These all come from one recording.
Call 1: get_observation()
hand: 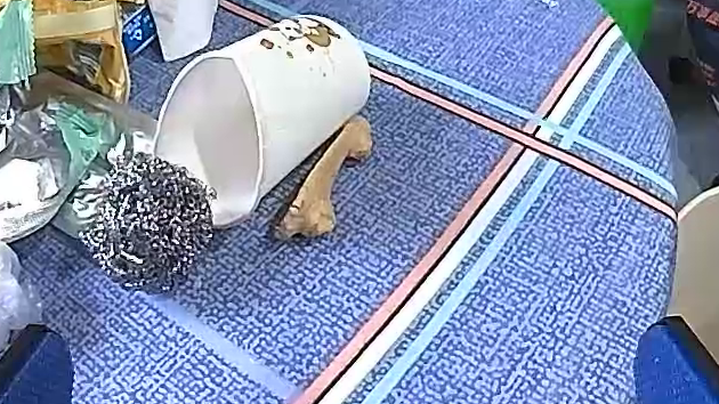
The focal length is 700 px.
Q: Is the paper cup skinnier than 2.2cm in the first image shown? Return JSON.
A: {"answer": false}
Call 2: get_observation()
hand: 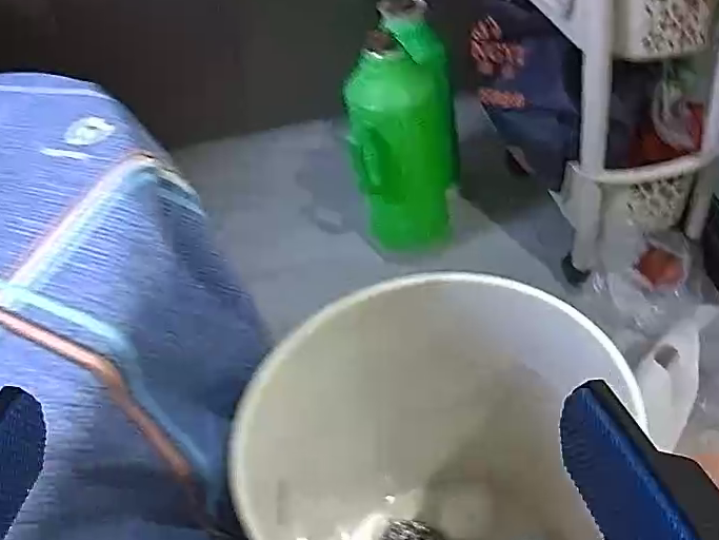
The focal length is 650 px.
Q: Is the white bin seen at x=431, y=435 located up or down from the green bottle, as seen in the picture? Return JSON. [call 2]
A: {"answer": "down"}
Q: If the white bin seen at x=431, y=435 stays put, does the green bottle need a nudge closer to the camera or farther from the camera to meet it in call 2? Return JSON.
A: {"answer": "closer"}
